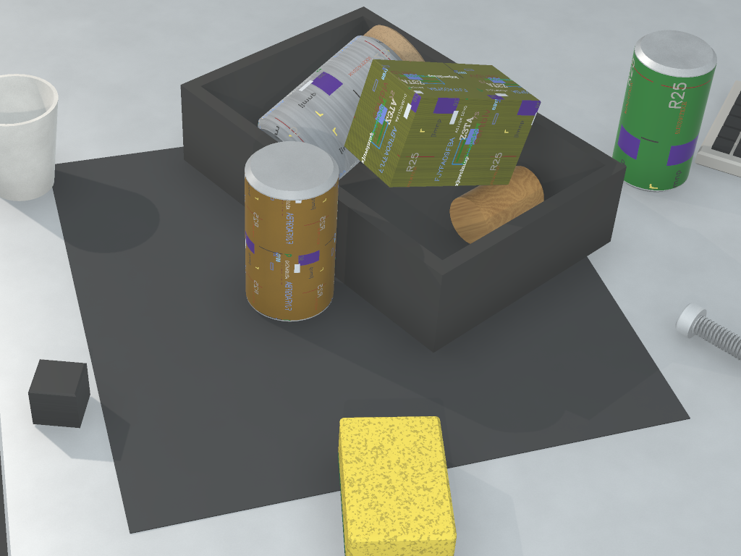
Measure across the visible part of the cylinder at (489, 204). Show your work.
Actual size ≈ 7.6 cm
Edges: (454, 226), (536, 178)
Apparent size = √((536 - 454)² + (226 - 178)²) = 95 px
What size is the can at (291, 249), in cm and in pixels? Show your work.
Actual size ≈ 13.2 cm
Edges: (291, 141), (291, 321)
Apparent size = 321 - 141 = 180 px
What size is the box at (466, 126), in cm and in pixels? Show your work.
Actual size ≈ 13.8 cm
Edges: (352, 121), (529, 130)
Apparent size = √((529 - 352)² + (130 - 121)²) = 177 px
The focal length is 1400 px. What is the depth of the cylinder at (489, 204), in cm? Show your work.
Distance from the camera = focal length × actual size / apparent size = 1400 × 7.6 / 95 = 112.0 cm
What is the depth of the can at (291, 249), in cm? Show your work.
Distance from the camera = focal length × actual size / apparent size = 1400 × 13.2 / 180 = 102.7 cm
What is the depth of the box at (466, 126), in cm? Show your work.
Distance from the camera = focal length × actual size / apparent size = 1400 × 13.8 / 177 = 109.2 cm
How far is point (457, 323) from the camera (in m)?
1.019
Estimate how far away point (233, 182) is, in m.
1.129
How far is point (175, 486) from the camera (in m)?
0.910
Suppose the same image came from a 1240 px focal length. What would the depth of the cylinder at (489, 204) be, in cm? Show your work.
Distance from the camera = focal length × actual size / apparent size = 1240 × 7.6 / 95 = 99.2 cm
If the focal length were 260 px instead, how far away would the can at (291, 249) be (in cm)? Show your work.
Distance from the camera = focal length × actual size / apparent size = 260 × 13.2 / 180 = 19.1 cm
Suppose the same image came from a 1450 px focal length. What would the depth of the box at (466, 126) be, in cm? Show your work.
Distance from the camera = focal length × actual size / apparent size = 1450 × 13.8 / 177 = 113.1 cm
